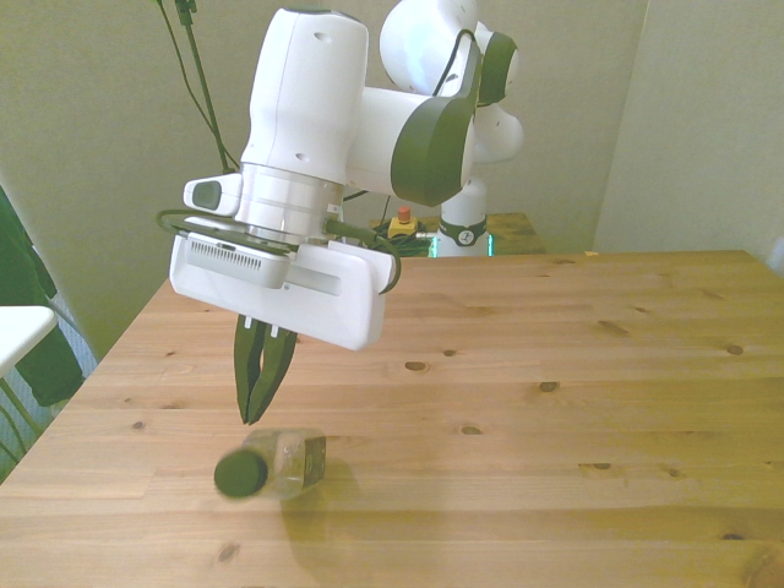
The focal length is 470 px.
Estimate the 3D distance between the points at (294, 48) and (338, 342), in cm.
21.6
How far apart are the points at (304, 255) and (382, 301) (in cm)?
7.2
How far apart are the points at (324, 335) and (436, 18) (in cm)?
39.7
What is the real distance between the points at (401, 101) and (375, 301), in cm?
18.1
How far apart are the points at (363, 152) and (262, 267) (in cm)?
13.4
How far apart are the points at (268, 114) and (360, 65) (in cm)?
8.0
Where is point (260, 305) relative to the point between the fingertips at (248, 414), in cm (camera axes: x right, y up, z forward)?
2.1, 9.9, -3.5
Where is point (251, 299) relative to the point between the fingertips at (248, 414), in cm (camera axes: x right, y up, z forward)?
1.3, 10.4, -3.3
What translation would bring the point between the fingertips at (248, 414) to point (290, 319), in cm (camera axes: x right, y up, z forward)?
4.8, 8.8, -4.5
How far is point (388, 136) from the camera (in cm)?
40.6
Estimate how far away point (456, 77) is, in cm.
47.5
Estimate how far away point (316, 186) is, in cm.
35.9
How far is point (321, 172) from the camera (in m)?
0.358
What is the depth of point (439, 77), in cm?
54.1
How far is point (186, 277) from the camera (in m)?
0.417
